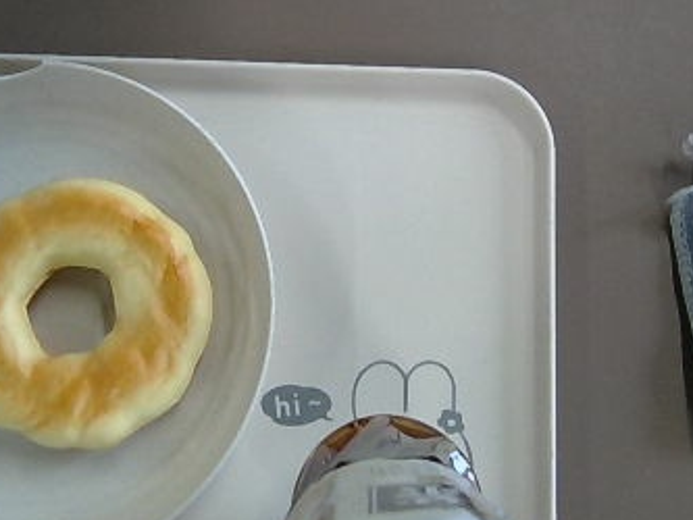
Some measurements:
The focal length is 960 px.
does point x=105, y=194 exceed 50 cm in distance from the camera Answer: No.
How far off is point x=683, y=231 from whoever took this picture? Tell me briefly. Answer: Point x=683, y=231 sits about 40.1 cm away.
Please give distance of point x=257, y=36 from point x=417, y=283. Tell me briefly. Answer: Best guess: 12.8 cm.
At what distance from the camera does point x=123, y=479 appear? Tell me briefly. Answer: It's roughly 38.7 cm from the lens.
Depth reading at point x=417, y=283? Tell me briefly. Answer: It's about 40.2 cm away.
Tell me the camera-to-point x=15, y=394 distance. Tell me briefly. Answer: I'd estimate 36.5 cm.
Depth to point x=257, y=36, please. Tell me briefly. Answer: Looks like 41.6 cm.
